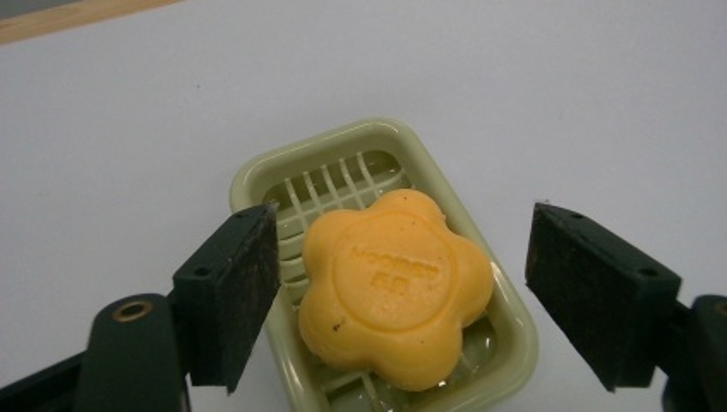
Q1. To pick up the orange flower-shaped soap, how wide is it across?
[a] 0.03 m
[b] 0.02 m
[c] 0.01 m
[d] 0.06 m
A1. d

